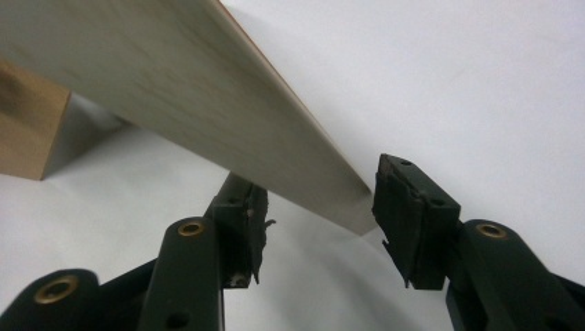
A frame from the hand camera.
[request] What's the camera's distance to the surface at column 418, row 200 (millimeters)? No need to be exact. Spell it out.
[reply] Seventy-five millimetres.
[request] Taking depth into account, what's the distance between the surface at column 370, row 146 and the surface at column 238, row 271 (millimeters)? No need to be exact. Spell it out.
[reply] One hundred twenty-three millimetres.
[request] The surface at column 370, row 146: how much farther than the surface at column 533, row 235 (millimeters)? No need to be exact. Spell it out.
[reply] Thirty-seven millimetres.
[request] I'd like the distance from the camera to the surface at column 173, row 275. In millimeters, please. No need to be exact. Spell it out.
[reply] Fifty-six millimetres.
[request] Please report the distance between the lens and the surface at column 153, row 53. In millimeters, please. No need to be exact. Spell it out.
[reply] Forty-three millimetres.
